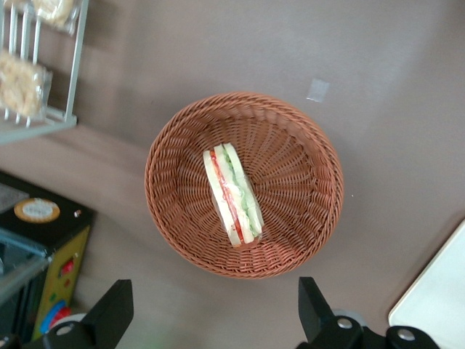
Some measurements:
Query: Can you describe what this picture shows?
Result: A wrapped sandwich sits in a round wicker basket on a grey surface, with a wire rack holding packaged items, a dark and yellow machine and a white object around it, and dark gripper fingers at the bottom edge.
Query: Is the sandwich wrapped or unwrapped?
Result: Wrapped in clear plastic
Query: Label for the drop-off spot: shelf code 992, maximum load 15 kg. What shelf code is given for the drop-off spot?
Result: The shelf code is 992.
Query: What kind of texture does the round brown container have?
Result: It has a woven, wicker-like texture.
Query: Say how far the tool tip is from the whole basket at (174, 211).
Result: 31.8 centimetres
